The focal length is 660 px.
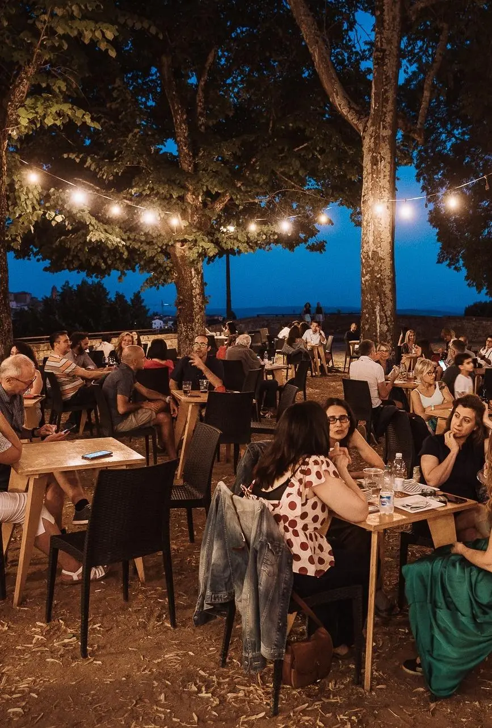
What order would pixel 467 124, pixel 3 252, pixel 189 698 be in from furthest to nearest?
pixel 467 124 > pixel 3 252 > pixel 189 698

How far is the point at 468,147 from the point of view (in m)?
22.5

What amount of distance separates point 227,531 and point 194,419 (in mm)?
3910

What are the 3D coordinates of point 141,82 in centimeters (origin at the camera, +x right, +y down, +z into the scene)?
(-260, -695, 1634)

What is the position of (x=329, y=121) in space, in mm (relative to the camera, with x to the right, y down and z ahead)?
(2001, -5780, 15750)

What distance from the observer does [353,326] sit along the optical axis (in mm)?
16438

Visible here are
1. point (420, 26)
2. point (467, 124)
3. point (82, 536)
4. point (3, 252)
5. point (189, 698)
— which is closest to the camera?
point (189, 698)

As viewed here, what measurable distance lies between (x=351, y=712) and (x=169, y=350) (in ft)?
29.3

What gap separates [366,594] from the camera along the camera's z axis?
3.48 m

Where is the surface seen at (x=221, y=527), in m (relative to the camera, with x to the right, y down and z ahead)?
(-0.11, 0.72, 2.94)

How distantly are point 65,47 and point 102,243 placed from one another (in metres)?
6.93

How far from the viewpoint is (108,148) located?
14.8 meters

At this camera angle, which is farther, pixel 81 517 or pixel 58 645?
pixel 81 517

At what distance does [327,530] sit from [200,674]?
93cm

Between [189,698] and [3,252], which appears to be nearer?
[189,698]

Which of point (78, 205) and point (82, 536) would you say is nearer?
point (82, 536)

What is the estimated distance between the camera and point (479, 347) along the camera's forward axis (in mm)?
22141

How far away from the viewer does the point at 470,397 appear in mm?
4027

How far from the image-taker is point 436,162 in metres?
23.1

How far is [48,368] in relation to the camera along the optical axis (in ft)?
27.0

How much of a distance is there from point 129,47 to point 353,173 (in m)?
5.88

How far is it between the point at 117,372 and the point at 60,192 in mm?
8962

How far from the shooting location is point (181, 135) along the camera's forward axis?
14.8m
